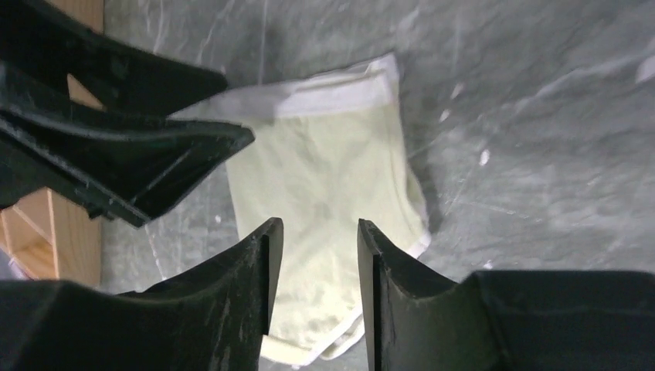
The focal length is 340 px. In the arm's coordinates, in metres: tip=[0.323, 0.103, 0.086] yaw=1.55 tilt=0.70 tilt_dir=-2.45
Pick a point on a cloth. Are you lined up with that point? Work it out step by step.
Cloth: pixel (321, 174)
Spot straight below the gripper: (384, 175)
Error right in the picture ~ -0.046 m
Error up in the picture ~ -0.006 m
Picture right, in the arm's axes = (cos(yaw), sin(yaw)) = (cos(1.55), sin(1.55)) = (0.021, 1.000)
Picture up, in the arm's axes = (-sin(yaw), cos(yaw)) = (-1.000, 0.021)
Move = error right * picture right + error up * picture up = -0.046 * (0.021, 1.000) + (-0.006) * (-1.000, 0.021) = (0.005, -0.046) m
Target = tip + move = (0.323, 0.103) + (0.005, -0.046) = (0.328, 0.057) m
Distance to move = sqrt(0.005**2 + (-0.046)**2) = 0.046 m
Lined up (within 0.02 m)? 0.046 >= 0.02, so no
